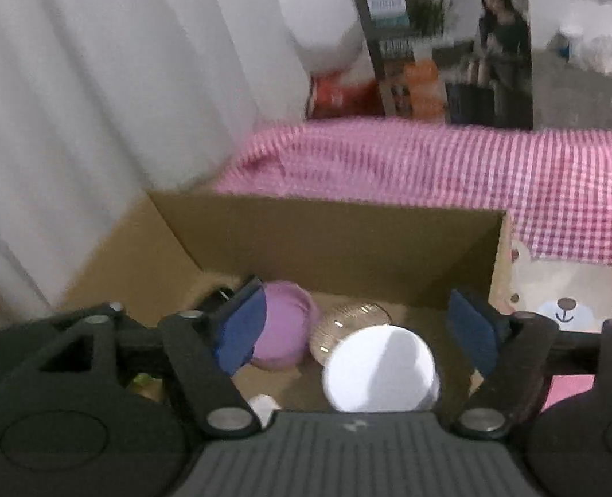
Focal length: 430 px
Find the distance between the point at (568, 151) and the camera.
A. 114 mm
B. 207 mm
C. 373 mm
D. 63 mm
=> C.
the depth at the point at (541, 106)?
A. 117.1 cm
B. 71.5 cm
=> A.
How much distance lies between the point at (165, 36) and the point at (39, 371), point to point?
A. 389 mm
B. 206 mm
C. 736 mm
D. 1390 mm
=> D.
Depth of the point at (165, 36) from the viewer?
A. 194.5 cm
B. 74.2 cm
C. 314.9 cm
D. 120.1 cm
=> D.
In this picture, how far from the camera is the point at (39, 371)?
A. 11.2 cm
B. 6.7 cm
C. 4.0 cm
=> B.
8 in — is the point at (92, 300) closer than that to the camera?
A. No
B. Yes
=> A.
